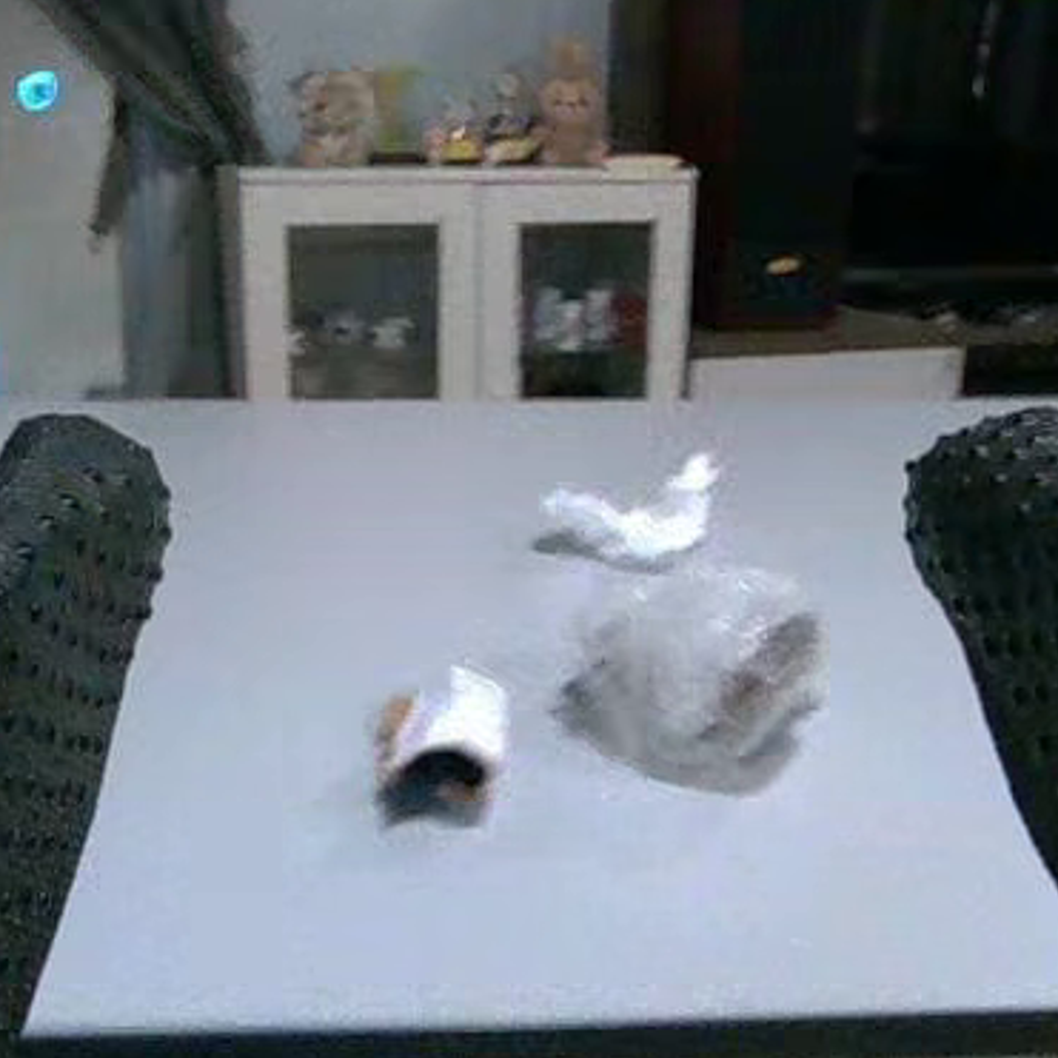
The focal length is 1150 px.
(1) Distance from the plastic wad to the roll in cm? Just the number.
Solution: 8.9
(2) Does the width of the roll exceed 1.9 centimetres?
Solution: Yes.
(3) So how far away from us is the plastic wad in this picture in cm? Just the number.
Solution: 39.3
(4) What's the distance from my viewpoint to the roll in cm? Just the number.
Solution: 37.5
